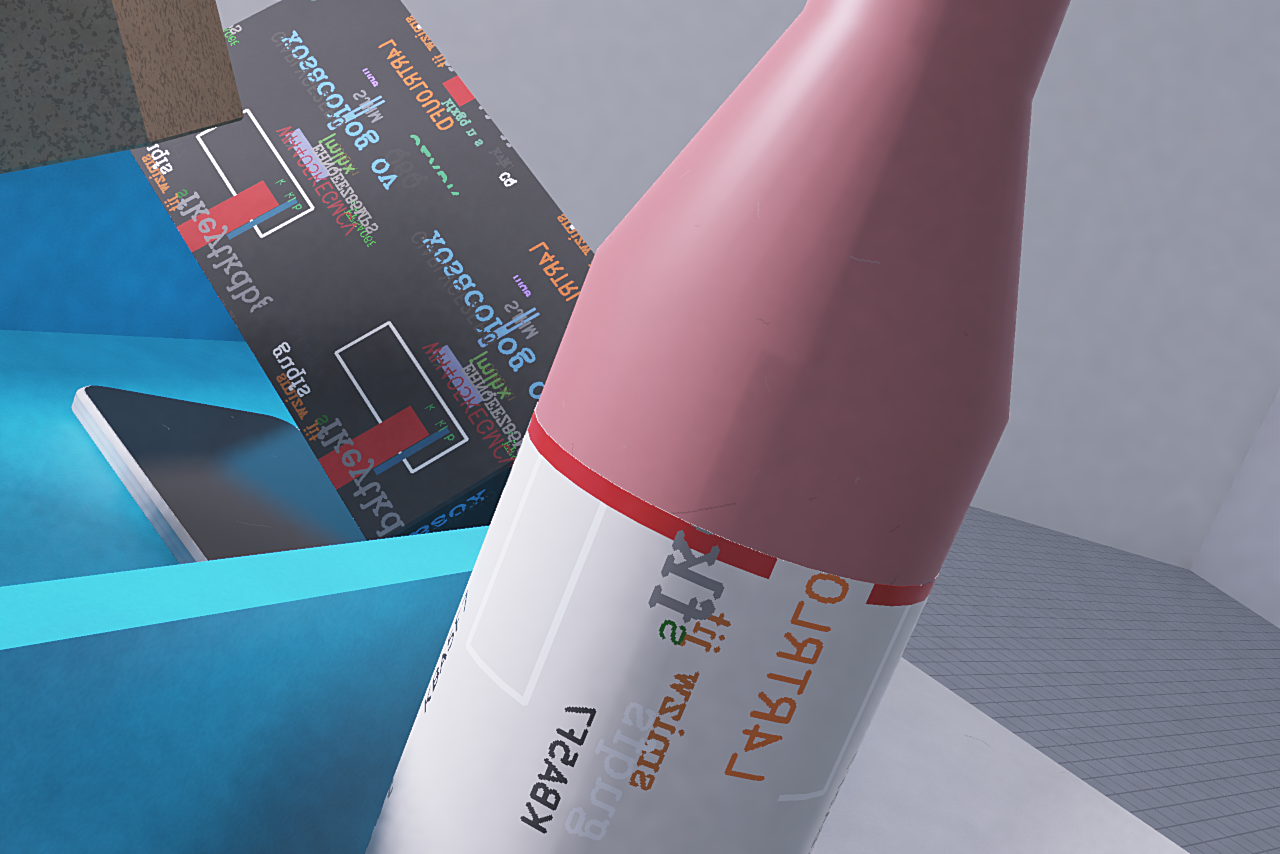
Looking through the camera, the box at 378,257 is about 414 mm away.
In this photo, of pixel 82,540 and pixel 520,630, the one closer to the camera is pixel 520,630.
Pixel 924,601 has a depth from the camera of 204 mm.
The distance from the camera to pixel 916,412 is 182 mm.
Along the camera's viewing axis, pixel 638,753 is 190 mm out.
